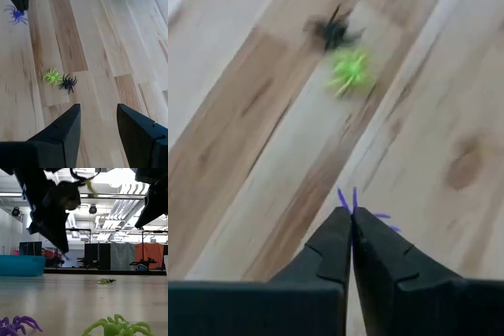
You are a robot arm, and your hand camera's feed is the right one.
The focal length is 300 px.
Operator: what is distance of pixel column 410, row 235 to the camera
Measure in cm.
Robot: 17.9cm
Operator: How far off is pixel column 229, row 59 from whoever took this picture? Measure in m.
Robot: 0.174m
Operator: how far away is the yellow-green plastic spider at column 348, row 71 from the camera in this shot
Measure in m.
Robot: 0.184m
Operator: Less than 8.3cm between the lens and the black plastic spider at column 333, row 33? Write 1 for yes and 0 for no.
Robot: 0
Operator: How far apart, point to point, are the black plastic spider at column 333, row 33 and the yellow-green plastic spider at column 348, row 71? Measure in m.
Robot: 0.026m
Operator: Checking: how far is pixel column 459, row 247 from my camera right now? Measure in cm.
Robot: 18.2cm
